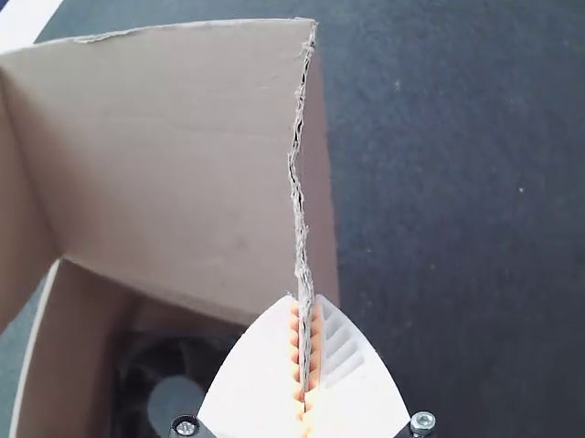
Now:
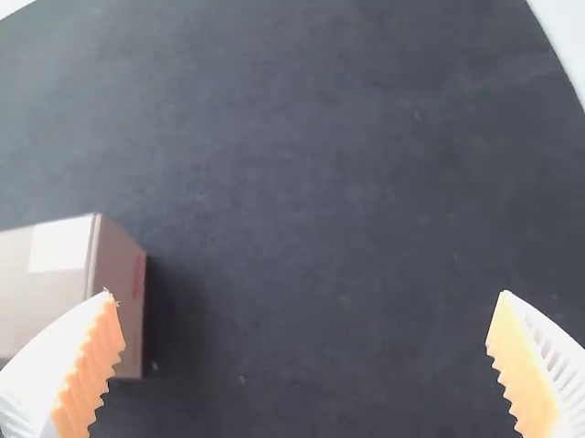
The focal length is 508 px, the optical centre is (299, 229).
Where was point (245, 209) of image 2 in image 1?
[560, 338]
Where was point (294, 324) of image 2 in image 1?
out of view
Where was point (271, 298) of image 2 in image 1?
out of view
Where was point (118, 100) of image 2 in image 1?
[365, 51]
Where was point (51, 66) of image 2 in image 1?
out of view
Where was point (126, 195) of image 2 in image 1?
[365, 231]
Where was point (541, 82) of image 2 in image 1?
out of view
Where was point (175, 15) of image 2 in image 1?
out of view
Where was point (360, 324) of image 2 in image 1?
out of view
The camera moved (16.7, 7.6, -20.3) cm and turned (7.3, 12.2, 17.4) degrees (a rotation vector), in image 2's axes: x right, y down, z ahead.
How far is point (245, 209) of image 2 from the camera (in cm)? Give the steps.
Same point in image 1: (560, 338)
Lens distortion: too large to triangulate
Estimated depth ≈ 47.7 cm
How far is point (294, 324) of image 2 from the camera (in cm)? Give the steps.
Same point in image 1: out of view, so can't triangulate
Estimated depth ≈ 41.7 cm
